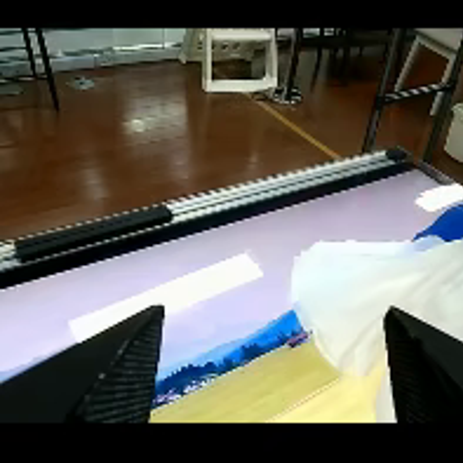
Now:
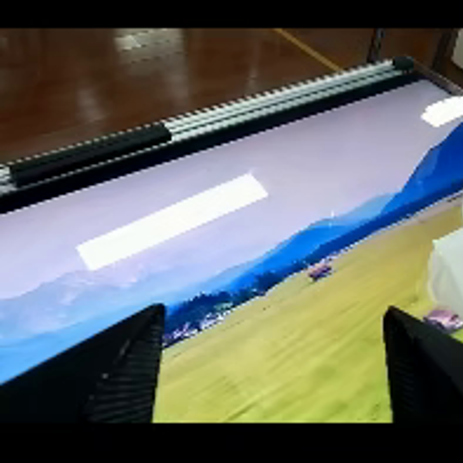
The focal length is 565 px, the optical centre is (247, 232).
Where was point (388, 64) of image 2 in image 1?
[384, 154]
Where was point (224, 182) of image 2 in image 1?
[220, 261]
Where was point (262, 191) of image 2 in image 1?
[257, 271]
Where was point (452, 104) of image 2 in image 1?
[441, 193]
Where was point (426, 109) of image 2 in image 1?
[417, 196]
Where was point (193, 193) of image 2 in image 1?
[190, 272]
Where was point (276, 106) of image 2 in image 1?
[272, 191]
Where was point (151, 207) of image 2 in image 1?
[148, 285]
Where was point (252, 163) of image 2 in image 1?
[249, 244]
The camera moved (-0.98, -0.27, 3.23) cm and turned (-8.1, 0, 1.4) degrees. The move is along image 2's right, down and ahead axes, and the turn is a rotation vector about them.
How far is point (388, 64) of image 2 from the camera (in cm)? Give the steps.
In image 1: (384, 154)
Lens distortion: small
With the camera's turn undone = (384, 154) rotated by (8.1, 0, -1.4) degrees = (385, 67)
Parallax in x = 385 - 388 = -3 px, too small to triangulate
Depth ≈ 136.5 cm
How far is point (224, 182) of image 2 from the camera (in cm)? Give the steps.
In image 1: (220, 261)
Lens distortion: small
With the camera's turn undone = (220, 261) rotated by (8.1, 0, -1.4) degrees = (220, 182)
Parallax in x = 220 - 224 = -4 px, too small to triangulate
Depth ≈ 101.6 cm
